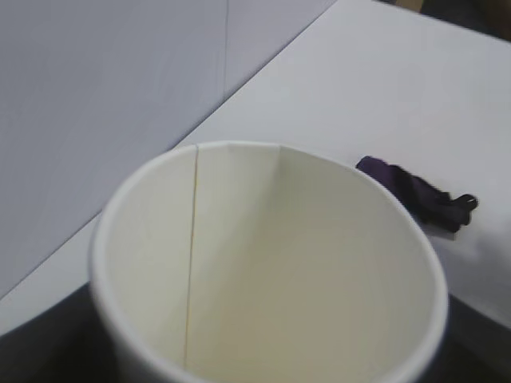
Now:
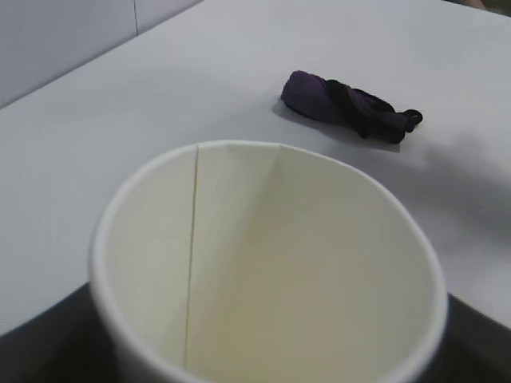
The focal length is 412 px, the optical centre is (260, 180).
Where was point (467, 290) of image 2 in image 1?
out of view
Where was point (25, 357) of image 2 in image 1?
on the gripper
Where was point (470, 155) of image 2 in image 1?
out of view
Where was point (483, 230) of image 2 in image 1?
out of view
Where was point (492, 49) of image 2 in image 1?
out of view
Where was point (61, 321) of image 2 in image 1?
on the gripper
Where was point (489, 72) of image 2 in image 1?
out of view
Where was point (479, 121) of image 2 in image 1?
out of view
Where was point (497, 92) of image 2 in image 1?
out of view
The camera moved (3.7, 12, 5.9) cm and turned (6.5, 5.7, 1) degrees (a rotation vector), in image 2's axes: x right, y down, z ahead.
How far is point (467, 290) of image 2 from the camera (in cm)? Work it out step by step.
Match in image 1: out of view, so can't triangulate
Depth by eye ≈ 25.7 cm
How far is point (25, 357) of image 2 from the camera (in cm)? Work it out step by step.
Match in image 1: it moves with the camera, so can't triangulate
Depth by eye ≈ 6.8 cm
